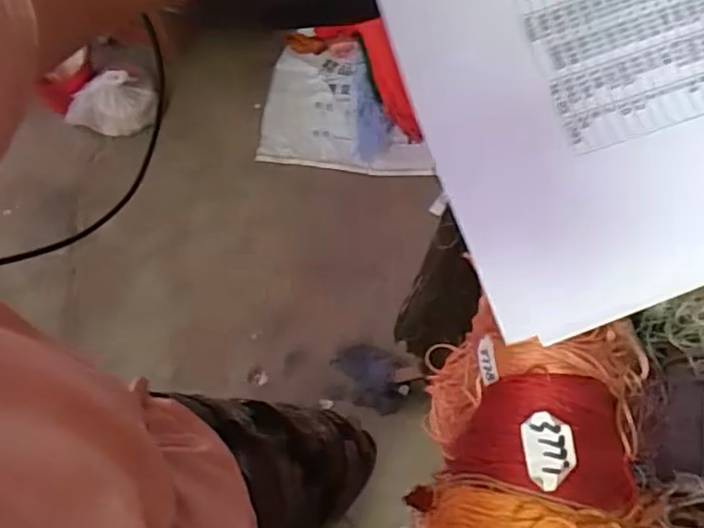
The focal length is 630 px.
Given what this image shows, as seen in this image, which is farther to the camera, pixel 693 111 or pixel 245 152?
pixel 245 152

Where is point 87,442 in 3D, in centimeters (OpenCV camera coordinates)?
(-11.8, 8.0, 28.2)

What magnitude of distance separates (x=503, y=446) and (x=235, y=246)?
1.219m

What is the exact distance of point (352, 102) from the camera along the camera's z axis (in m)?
1.590

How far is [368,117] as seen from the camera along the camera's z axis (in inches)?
61.38

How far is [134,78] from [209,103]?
254 mm

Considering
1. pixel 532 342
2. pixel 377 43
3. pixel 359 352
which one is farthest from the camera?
pixel 377 43

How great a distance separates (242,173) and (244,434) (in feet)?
3.524

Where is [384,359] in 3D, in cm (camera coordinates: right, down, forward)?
(6.8, 19.9, 131.3)

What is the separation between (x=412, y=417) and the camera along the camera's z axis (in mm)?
1279

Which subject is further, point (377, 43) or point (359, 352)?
point (377, 43)

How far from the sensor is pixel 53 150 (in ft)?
5.076

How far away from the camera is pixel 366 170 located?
4.953ft

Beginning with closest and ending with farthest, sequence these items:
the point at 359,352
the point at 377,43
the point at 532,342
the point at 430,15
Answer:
the point at 532,342
the point at 430,15
the point at 359,352
the point at 377,43

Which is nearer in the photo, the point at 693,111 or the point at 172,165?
the point at 693,111

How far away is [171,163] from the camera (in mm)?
1558

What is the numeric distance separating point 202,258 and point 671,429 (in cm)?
113.7

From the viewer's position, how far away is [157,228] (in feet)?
4.830

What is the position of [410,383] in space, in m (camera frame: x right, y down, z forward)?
(0.116, 0.236, 1.244)

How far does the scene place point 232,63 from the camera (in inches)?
68.75

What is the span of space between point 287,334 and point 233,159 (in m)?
0.469

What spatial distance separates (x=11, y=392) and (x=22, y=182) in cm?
143.3

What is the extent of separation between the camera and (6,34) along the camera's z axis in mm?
276
